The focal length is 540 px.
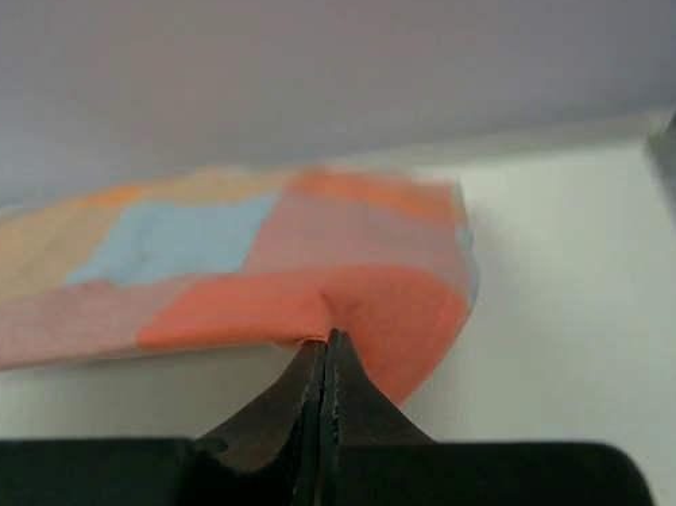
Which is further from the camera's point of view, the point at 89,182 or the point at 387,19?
the point at 89,182

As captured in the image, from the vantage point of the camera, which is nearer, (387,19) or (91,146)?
(387,19)

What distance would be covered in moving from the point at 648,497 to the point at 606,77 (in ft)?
1.819

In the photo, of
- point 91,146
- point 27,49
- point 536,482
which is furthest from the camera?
point 91,146

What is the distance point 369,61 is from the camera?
481 millimetres

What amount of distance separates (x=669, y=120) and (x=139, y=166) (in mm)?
556

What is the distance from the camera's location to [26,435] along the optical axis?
467 mm

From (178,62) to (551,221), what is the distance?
0.365 meters

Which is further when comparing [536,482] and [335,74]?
[335,74]

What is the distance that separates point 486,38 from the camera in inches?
18.30

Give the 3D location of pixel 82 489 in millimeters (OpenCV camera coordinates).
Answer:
(-16, 14, 32)

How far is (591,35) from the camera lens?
0.463 m

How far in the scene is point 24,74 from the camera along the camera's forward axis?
0.481 metres

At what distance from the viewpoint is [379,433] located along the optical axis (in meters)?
0.079

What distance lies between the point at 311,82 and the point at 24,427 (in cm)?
40.4

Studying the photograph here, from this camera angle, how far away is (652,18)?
1.479 feet

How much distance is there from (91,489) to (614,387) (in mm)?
441

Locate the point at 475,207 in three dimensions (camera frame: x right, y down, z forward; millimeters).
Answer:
(134, -44, 518)

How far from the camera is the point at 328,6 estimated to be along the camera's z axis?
1.430ft

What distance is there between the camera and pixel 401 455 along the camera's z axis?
3.3 centimetres

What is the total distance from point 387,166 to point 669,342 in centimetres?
30.8

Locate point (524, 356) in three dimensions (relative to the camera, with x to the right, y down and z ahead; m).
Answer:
(0.151, 0.084, 0.426)

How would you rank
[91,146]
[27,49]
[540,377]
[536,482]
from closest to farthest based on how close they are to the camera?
[536,482] → [540,377] → [27,49] → [91,146]
